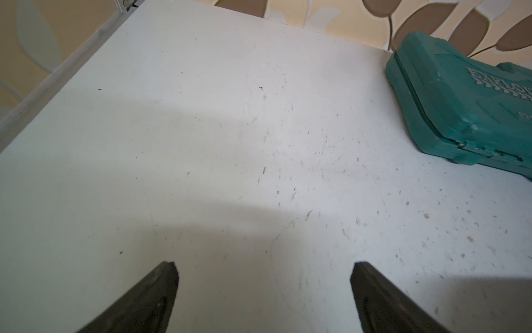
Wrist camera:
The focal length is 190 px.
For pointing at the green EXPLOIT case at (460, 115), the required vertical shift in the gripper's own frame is up.
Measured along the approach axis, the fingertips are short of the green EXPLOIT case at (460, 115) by 12.7 cm.
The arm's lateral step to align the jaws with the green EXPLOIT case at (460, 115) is 20.0 cm right.
